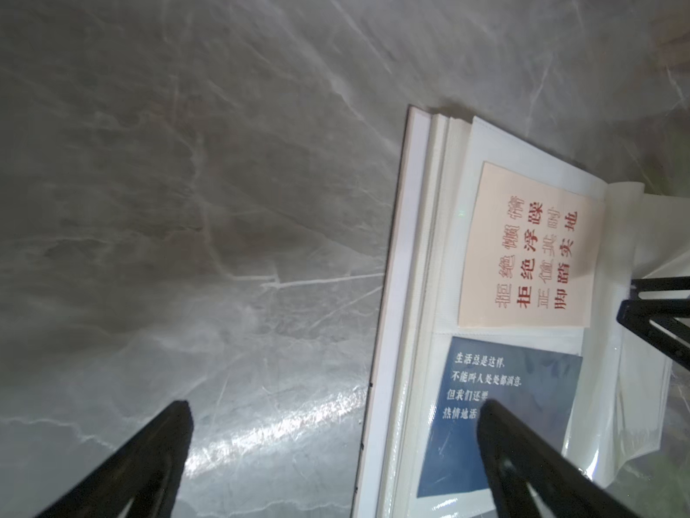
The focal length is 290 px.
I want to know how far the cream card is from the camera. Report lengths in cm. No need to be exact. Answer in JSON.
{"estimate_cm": 21}
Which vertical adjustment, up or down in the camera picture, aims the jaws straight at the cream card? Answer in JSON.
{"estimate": "up"}
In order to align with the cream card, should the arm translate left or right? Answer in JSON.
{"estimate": "right"}
